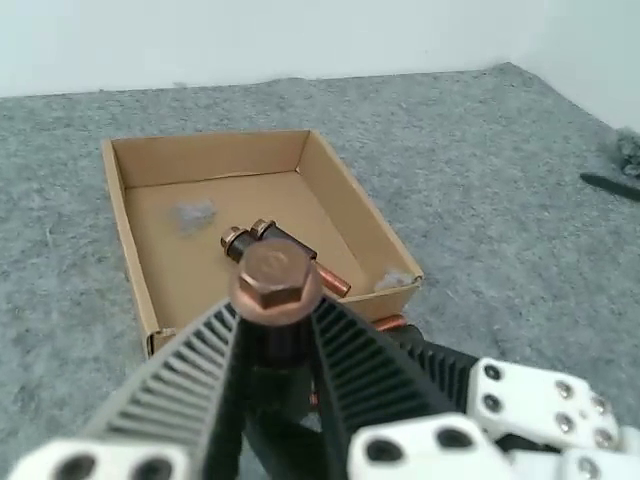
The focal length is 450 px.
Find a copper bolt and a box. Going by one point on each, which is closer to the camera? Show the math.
Copper bolt: pixel (276, 287), depth ≈ 9.5 cm
Box: pixel (285, 177), depth ≈ 35.6 cm
Comparison: 9.5 < 35.6
Closer: copper bolt
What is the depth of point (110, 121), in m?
0.369
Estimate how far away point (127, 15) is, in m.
0.372
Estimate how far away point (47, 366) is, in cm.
21.1
